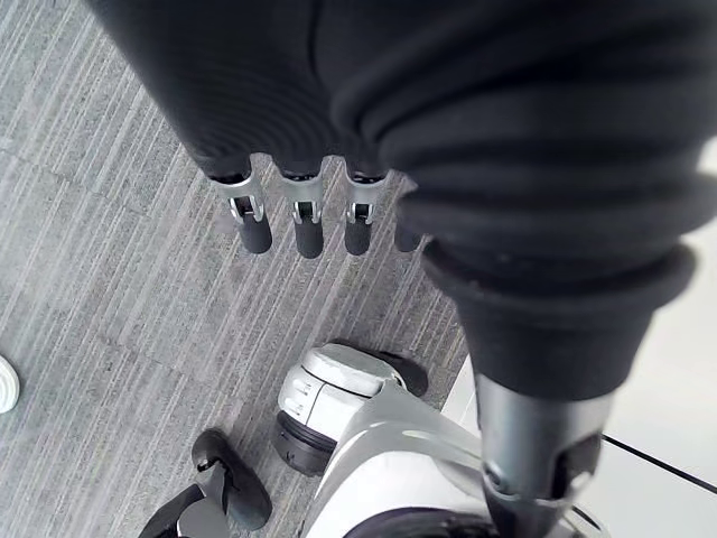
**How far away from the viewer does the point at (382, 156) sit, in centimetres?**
7.5 centimetres.

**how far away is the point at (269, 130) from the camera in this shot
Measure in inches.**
3.3 inches.

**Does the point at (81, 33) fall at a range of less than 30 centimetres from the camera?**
No.

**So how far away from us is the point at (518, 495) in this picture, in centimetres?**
8.6 centimetres.

